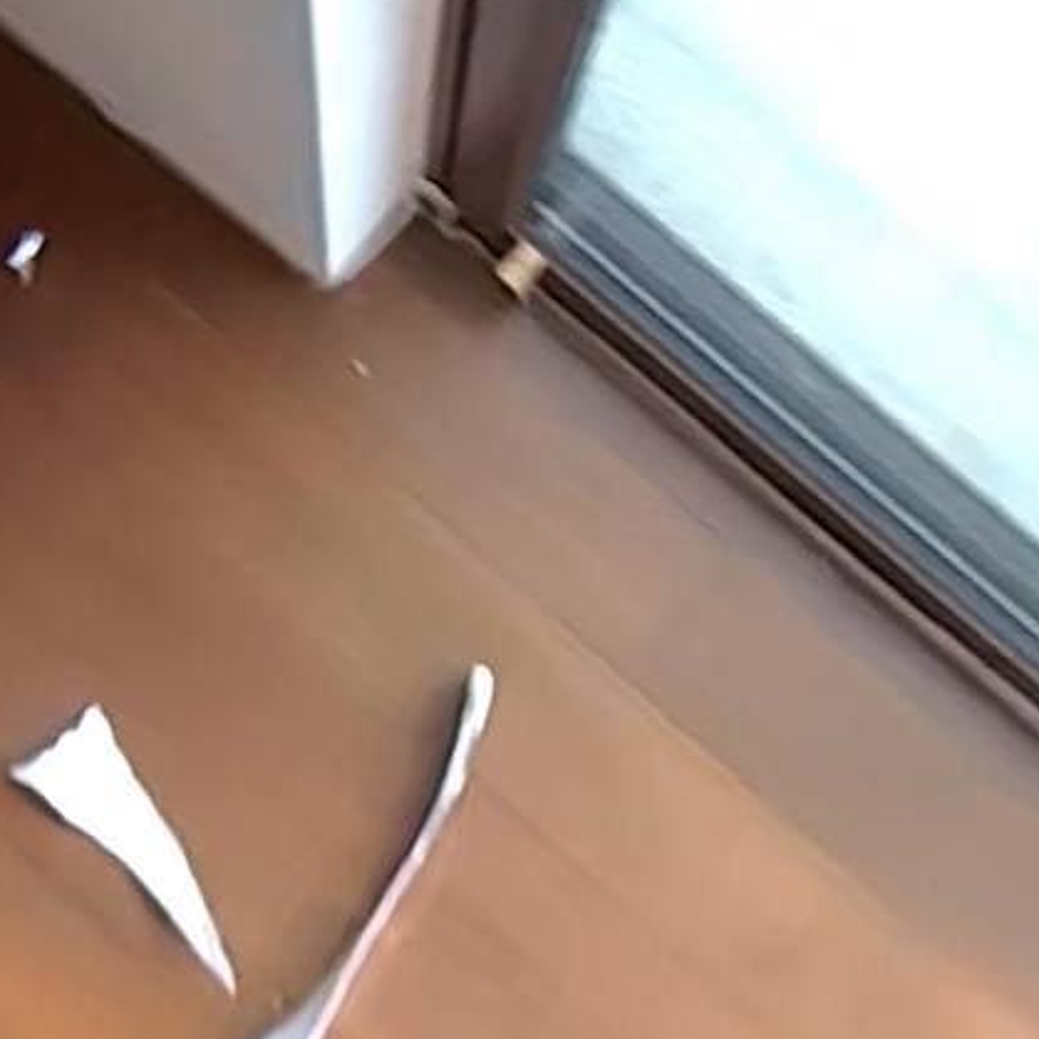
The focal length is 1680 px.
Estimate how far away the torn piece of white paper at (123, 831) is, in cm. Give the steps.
Edge pixels: (12, 765), (236, 987)
True size ≈ 21.6 cm
Size in pixels = √((236 - 12)² + (987 - 765)²) = 315 px
Depth = focal length · true size / size in pixels = 1680 · 21.6 / 315 = 115.2 cm
